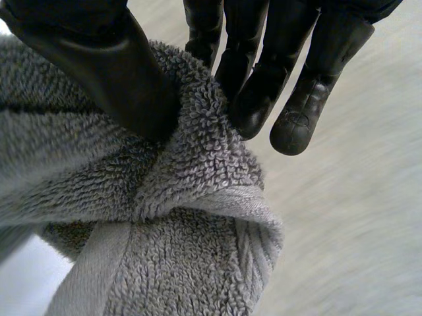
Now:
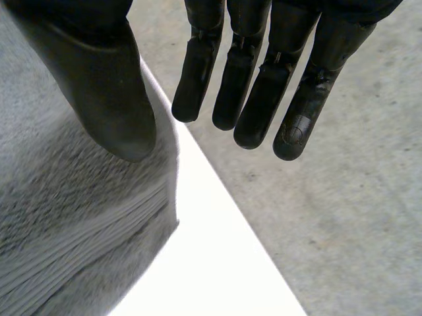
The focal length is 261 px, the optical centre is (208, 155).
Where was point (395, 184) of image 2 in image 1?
[295, 184]
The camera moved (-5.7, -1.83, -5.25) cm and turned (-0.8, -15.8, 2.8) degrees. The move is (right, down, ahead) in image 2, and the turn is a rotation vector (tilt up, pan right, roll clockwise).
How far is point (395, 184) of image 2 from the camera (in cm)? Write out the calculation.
Same point in image 1: (295, 184)
Lens distortion: small
Without the rotation = (295, 184) rotated by (0.8, 15.8, -2.8) degrees = (387, 177)
Shift in x = 387 − 395 = -8 px, too small to triangulate
Estimated depth ≈ 51.3 cm
